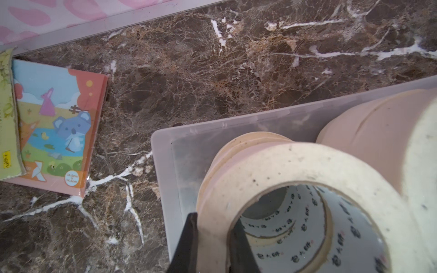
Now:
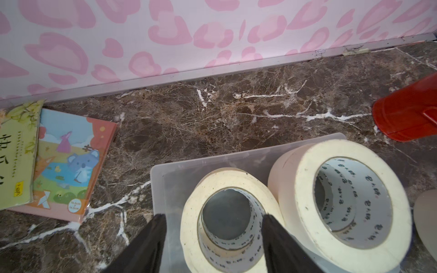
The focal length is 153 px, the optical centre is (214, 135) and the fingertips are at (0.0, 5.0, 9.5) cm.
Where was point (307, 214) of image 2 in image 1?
[425, 218]
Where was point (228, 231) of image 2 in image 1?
[256, 209]
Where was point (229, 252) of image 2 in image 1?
[260, 240]
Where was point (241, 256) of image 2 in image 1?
[277, 249]
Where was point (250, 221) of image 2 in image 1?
[286, 199]
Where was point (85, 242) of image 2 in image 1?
[91, 216]
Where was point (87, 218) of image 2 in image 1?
[89, 191]
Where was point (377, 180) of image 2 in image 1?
out of view
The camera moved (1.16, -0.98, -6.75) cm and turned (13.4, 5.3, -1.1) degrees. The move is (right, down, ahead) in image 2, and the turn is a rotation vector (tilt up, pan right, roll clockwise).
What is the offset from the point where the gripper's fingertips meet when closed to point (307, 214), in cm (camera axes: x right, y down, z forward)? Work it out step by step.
Same point in image 1: (425, 218)
Lens distortion: small
Corrected for the turn = (425, 218) rotated by (-13.4, -5.3, 1.1) degrees = (416, 262)
Parallax in x = 416 − 307 = 109 px
Pixels from centre = 416 − 214 = 202 px
Depth = (focal length × move right − pixels from centre × move ahead) ÷ parallax = (153 × 1.16 − 202 × (-6.75)) ÷ 109 = (177.48 − (-1363.5)) ÷ 109 = 1540.98 ÷ 109 = 14.1 cm
Right of the camera ≈ 8.6 cm
Down from the camera ≈ 6.8 cm
From the fingertips = (right, down, depth) − fingertips = (8.6, 6.8, 14.1) − (0.0, 5.0, 9.5) = (8.6, 1.8, 4.6) cm
Between the fingers? no
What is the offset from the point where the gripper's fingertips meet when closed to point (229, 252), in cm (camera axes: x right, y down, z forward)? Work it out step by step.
Same point in image 1: (260, 240)
Lens distortion: small
Corrected for the turn = (260, 240) rotated by (-13.4, -5.3, 1.1) degrees = (251, 301)
Parallax in y = 301 − 252 = 49 px
Pixels from centre = 301 − 135 = 166 px
Depth = (focal length × move down − pixels from centre × move ahead) ÷ parallax = (153 × (-0.98) − 166 × (-6.75)) ÷ 49 = (-149.94 − (-1120.5)) ÷ 49 = 970.56 ÷ 49 = 19.8 cm
Right of the camera ≈ 2.0 cm
Down from the camera ≈ 14.2 cm
From the fingertips = (right, down, depth) − fingertips = (2.0, 14.2, 19.8) − (0.0, 5.0, 9.5) = (2.0, 9.2, 10.3) cm
Between the fingers? no
